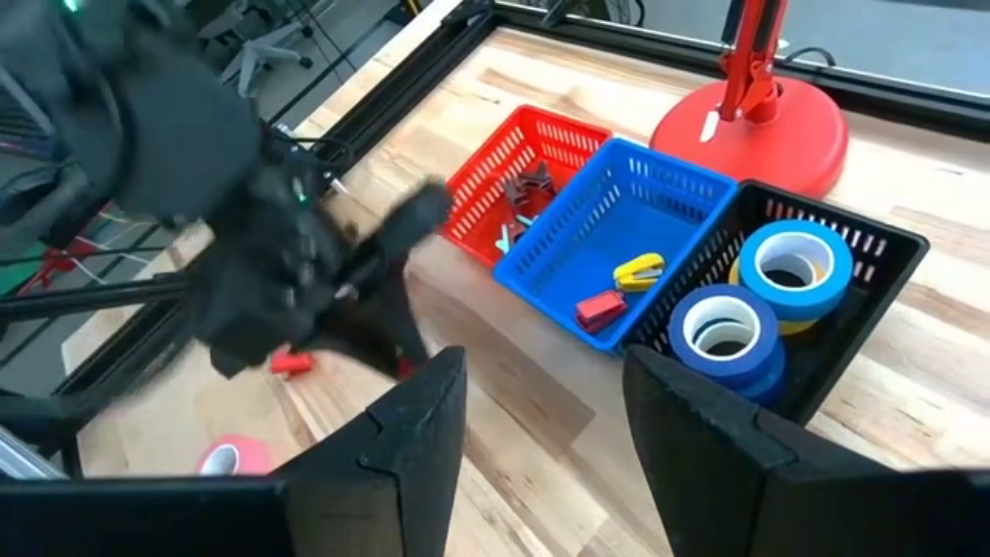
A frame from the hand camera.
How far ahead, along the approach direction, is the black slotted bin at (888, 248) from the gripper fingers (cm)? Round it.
19 cm.

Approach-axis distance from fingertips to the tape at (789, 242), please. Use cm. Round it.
21 cm.

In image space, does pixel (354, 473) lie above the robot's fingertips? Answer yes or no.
No.

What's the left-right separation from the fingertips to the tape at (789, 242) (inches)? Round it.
Right: 7 in.

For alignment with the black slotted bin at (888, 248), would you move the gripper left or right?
Right.

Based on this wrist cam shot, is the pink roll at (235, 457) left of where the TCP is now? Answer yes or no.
Yes.

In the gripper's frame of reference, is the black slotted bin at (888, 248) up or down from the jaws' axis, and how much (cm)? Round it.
Down: 3 cm.

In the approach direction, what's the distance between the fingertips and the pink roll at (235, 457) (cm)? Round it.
27 cm.

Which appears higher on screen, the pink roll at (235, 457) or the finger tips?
The finger tips.

